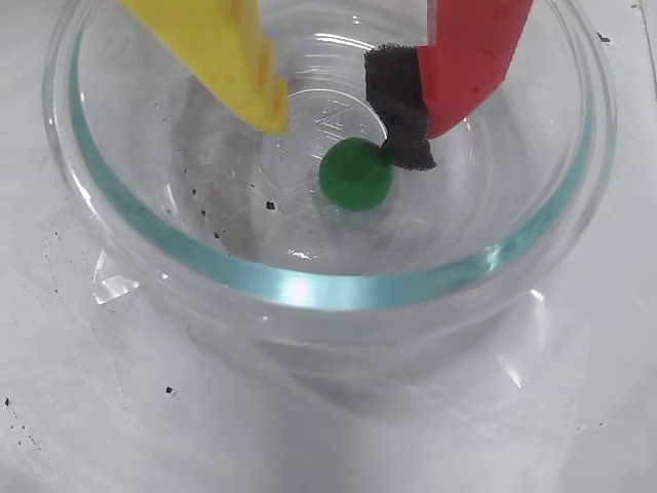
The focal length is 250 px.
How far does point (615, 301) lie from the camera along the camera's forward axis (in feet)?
0.35

